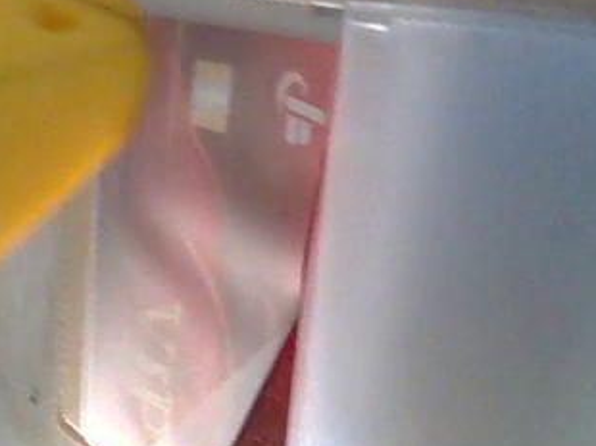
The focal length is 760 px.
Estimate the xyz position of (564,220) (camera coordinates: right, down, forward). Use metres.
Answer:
(0.031, 0.000, 0.088)

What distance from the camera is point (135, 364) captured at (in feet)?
0.511

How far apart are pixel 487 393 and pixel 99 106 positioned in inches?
2.35

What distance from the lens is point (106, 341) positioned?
0.163 metres

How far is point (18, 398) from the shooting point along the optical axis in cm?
19.7

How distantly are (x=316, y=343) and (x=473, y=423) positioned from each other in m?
0.027

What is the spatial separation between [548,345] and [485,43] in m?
0.038

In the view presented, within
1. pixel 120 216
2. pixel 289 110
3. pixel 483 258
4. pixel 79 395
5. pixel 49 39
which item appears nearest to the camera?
pixel 49 39

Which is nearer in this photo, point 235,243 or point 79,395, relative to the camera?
point 235,243

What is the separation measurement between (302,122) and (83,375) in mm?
90

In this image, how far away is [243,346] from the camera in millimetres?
131

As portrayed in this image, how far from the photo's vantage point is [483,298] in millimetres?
96

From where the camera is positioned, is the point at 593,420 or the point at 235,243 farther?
the point at 235,243

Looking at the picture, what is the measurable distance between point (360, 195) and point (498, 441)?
1.48 inches

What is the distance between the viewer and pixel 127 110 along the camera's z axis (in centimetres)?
9.0

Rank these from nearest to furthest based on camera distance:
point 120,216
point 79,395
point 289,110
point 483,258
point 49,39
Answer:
1. point 49,39
2. point 483,258
3. point 289,110
4. point 120,216
5. point 79,395

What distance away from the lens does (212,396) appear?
0.453 ft

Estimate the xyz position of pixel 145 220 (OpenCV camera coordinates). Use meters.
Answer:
(-0.030, -0.001, 0.147)

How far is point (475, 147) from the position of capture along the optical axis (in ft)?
0.313

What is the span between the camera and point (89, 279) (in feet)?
0.540

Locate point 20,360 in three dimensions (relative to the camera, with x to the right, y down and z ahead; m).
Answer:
(-0.072, 0.036, 0.193)

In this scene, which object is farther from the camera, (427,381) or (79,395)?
(79,395)
